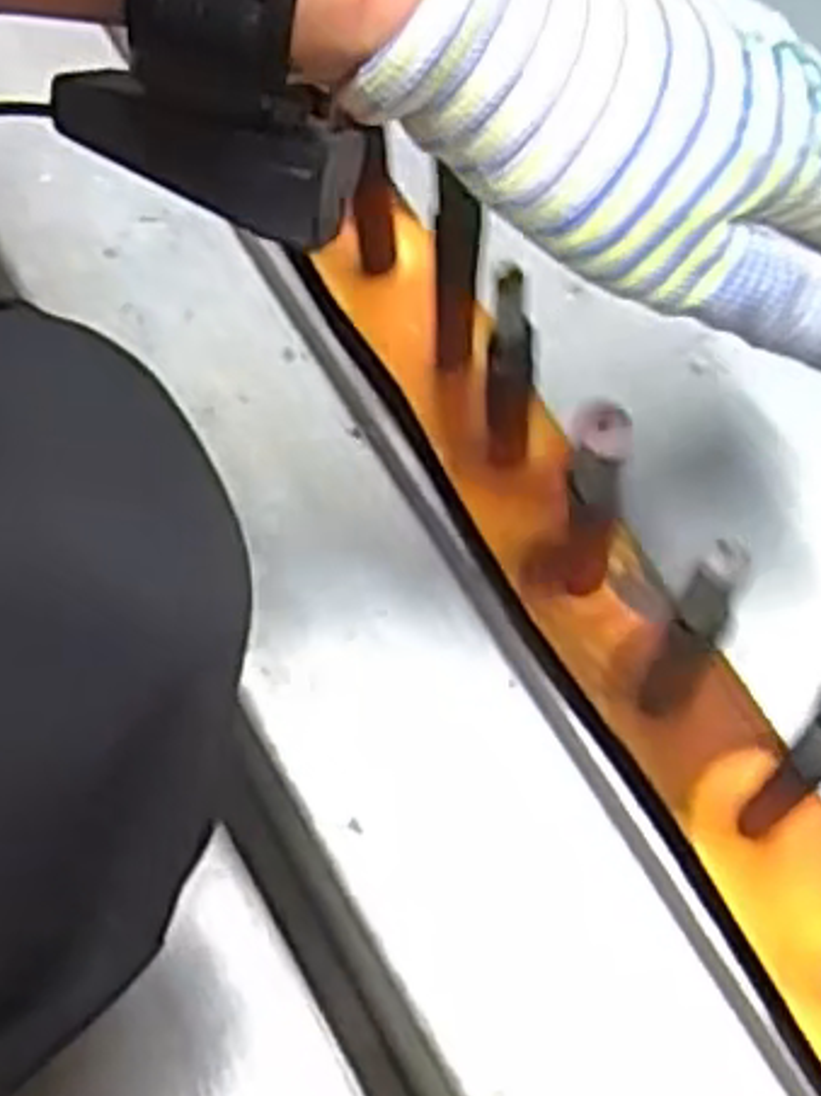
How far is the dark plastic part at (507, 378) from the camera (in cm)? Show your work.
Edge pixels: (511, 265), (509, 467)
Actual span ≈ 6.7 cm
Span in the image = √((511 - 509)² + (467 - 265)²) = 202 px
Focal length ≈ 1370 px
Distance = focal length · actual span / span in the image = 1370 · 6.7 / 202 = 45.4 cm
